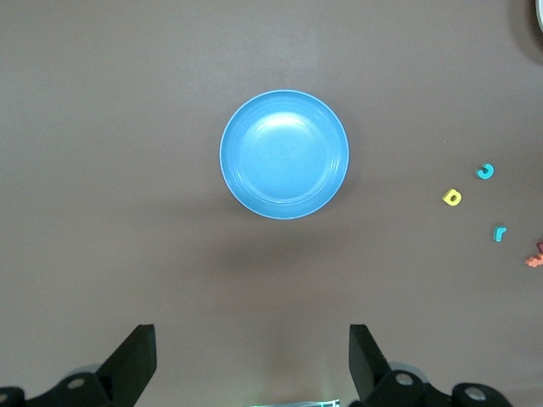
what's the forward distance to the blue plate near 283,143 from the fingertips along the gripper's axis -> Roughly 0.365m
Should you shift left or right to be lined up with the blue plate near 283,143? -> Right
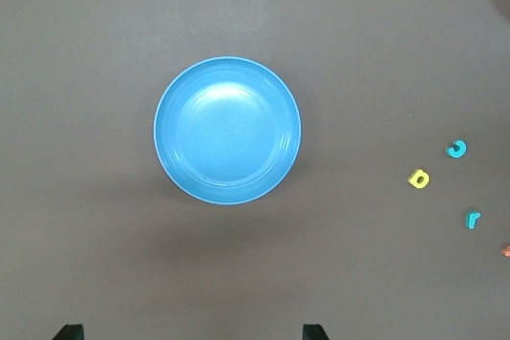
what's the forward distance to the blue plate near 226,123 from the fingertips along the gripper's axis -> Roughly 0.360m
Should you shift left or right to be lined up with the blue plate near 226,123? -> Right
